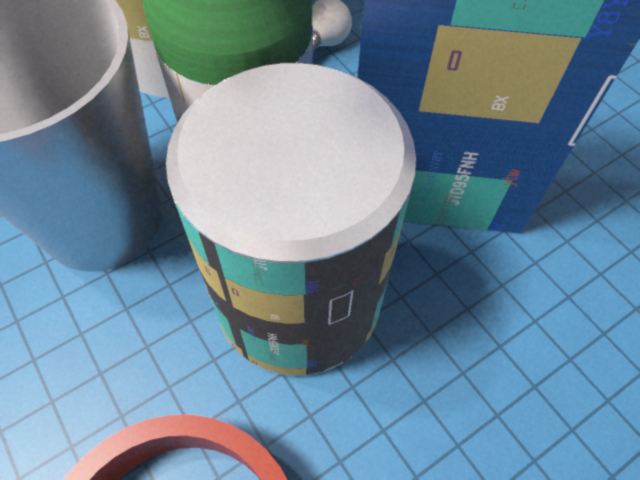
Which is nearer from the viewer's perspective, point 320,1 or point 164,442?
point 164,442

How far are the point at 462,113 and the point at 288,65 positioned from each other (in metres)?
0.072

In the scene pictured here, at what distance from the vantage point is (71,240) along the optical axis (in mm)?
236

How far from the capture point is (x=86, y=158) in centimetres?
19.6

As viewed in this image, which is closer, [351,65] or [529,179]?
[529,179]

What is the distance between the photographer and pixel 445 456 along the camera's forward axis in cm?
22.8

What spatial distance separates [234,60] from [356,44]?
0.169m

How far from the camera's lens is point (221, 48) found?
7.64 inches

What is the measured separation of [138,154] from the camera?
8.88 inches

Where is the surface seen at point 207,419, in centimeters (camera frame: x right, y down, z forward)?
(-4.2, 6.6, 21.1)

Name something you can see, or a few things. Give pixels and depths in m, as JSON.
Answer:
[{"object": "bulb", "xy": [330, 23], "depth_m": 0.325}]

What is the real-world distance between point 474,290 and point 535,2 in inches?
5.25

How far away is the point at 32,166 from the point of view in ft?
0.608

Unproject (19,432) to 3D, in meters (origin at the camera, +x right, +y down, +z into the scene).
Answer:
(-0.121, 0.078, 0.231)

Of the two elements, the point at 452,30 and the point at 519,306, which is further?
the point at 519,306

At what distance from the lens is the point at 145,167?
0.782ft

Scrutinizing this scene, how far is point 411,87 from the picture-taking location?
0.207m

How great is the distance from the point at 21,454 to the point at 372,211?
17.7cm
